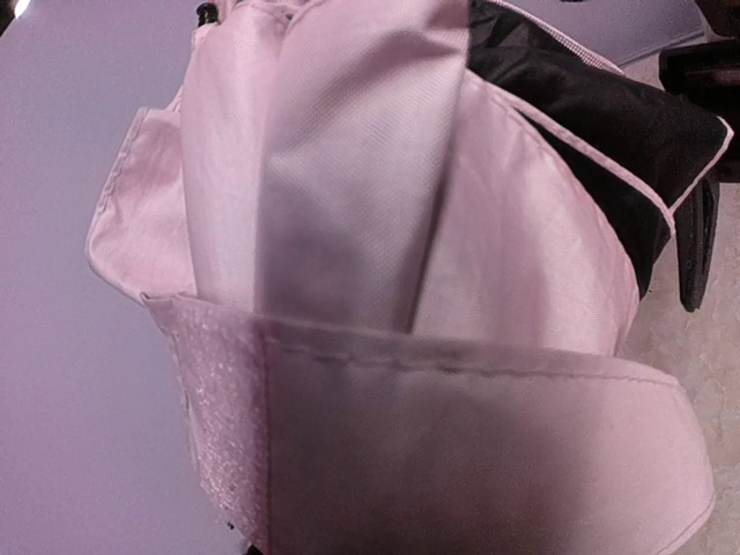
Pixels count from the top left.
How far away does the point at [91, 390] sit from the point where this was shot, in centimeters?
~45.4 centimeters.
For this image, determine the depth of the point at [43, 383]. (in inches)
~16.4 inches.
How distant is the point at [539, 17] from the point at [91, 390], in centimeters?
~92.6 centimeters.
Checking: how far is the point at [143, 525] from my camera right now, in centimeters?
~46.4 centimeters.
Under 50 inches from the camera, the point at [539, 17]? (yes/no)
Yes.
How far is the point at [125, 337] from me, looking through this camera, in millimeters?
~482 millimeters.
